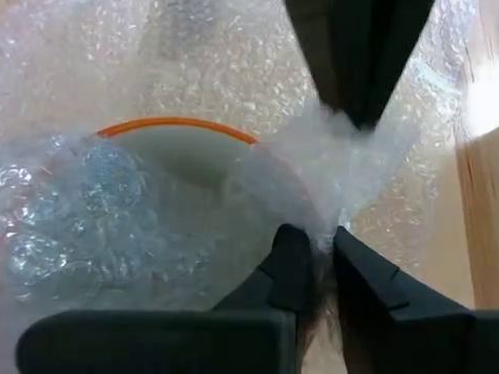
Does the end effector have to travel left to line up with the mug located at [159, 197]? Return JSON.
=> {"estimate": true}
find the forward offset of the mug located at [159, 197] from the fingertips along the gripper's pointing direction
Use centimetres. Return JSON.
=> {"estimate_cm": 4.2}
